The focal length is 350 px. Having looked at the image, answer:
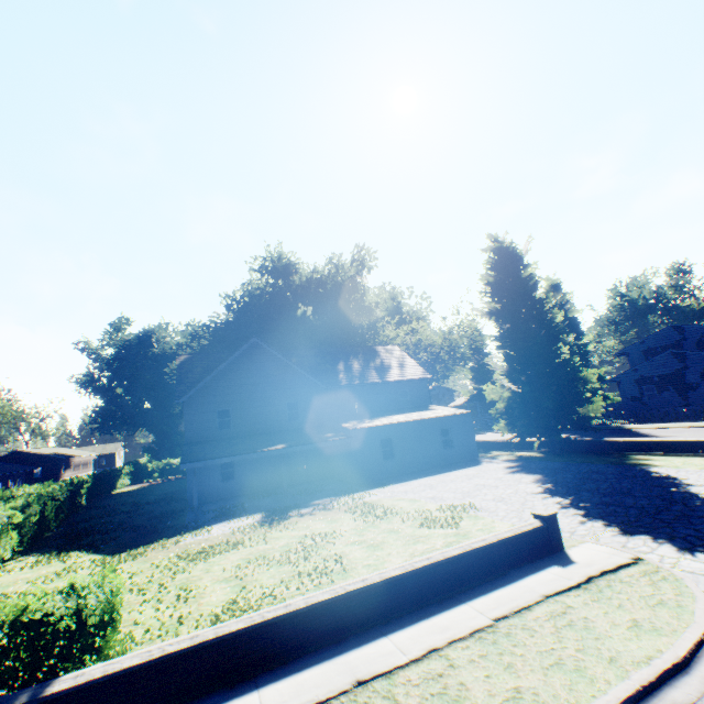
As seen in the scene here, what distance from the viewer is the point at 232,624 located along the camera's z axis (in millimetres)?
5953

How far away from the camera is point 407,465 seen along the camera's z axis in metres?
24.3

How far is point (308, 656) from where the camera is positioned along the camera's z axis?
19.7 ft

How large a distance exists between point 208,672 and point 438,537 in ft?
24.3

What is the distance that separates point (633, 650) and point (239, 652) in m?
6.03

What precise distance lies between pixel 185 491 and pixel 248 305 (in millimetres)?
25824

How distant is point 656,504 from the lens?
37.2ft

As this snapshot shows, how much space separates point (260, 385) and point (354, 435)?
8419 millimetres

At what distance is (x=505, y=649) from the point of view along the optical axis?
5.50 meters

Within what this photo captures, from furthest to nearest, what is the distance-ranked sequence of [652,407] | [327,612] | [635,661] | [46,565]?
[652,407]
[46,565]
[327,612]
[635,661]

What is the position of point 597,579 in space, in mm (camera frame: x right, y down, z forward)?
(5004, 4623, 7164)

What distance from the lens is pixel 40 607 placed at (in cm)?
552

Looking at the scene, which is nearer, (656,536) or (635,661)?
(635,661)

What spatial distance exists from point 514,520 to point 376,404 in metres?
18.7

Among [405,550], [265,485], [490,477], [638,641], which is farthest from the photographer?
[265,485]

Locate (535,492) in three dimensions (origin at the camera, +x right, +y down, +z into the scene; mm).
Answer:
(7666, 5871, 14734)

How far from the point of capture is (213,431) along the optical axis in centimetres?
2473

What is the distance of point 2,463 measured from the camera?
150 ft

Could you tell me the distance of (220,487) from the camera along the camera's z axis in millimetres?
24094

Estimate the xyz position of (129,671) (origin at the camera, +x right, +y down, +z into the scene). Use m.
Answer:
(-3.34, 4.79, 5.27)

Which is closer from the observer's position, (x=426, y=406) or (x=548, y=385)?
(x=548, y=385)

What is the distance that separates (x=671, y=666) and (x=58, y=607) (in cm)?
918

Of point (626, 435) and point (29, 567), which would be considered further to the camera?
point (626, 435)
